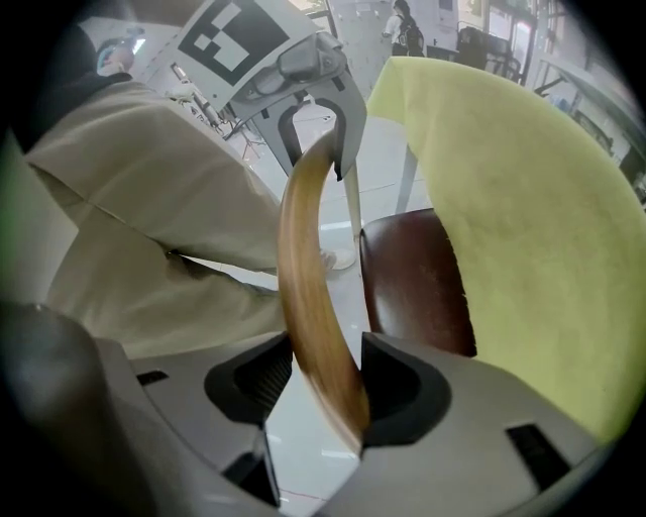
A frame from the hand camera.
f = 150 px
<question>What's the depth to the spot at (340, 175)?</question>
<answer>16.0 cm</answer>
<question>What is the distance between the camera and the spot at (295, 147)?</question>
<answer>14.4 cm</answer>
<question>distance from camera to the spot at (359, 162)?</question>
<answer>129.7 cm</answer>
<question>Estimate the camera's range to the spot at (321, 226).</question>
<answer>102.8 cm</answer>
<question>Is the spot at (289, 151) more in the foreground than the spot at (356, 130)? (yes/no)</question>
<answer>no</answer>
